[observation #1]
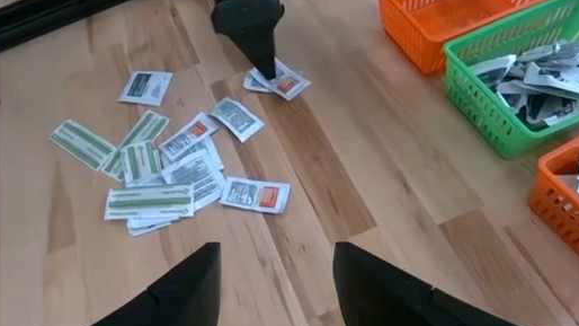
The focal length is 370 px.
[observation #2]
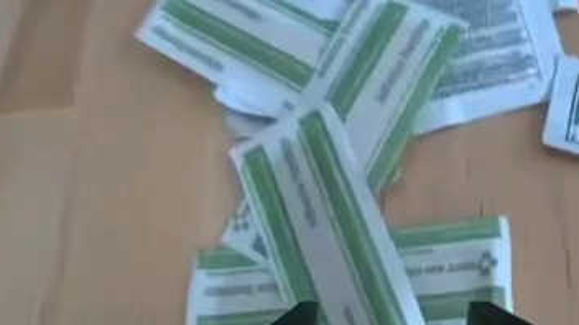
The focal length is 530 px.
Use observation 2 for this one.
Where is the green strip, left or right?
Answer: right
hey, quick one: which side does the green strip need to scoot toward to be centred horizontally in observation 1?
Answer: right
